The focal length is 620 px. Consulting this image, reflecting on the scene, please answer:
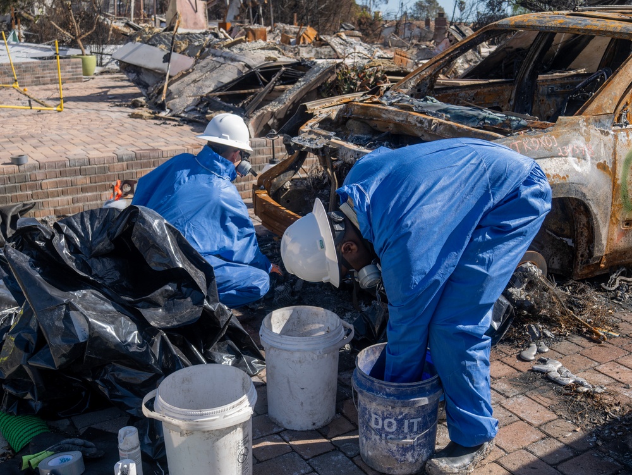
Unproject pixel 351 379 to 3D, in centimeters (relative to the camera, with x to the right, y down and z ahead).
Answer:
(20, 82, 361)

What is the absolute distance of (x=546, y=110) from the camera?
5.83m

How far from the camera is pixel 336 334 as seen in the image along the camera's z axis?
3061 millimetres

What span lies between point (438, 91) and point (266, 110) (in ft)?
10.1

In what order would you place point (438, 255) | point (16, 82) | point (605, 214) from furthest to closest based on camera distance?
point (16, 82), point (605, 214), point (438, 255)

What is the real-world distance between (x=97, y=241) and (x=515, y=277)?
2.49 metres

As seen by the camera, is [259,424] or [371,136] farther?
[371,136]

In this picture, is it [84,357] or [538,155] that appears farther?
[538,155]

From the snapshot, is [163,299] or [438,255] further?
[163,299]

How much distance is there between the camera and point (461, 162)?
267 cm

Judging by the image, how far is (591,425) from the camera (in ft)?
10.3

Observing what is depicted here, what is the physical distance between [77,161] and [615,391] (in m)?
5.12

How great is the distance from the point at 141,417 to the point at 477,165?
77.6 inches

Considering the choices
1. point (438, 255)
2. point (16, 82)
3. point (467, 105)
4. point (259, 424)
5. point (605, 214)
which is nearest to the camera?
point (438, 255)

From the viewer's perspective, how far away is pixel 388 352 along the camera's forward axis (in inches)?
109

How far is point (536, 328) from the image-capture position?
4.04 meters

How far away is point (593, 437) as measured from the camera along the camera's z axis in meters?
3.03

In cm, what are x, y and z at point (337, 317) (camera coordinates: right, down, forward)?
(11, 42, 326)

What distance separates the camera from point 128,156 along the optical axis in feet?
21.2

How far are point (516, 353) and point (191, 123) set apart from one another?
6.71 meters

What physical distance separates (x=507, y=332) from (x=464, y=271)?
1638 millimetres

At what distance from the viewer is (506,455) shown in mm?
2918

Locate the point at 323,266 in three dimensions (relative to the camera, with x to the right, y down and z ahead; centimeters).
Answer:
(4, 13, 284)
